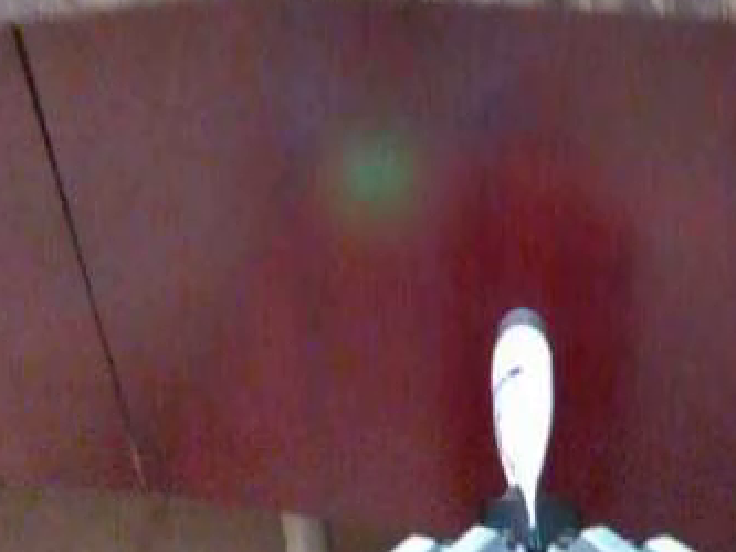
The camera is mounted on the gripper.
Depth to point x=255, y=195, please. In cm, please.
53.1 centimeters.
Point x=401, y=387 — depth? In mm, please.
568 millimeters.
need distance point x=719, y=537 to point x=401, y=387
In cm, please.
27.7 centimeters.
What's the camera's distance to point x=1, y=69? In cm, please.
54.6 centimeters.
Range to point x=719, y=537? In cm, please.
54.8 centimeters.
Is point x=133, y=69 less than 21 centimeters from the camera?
No.
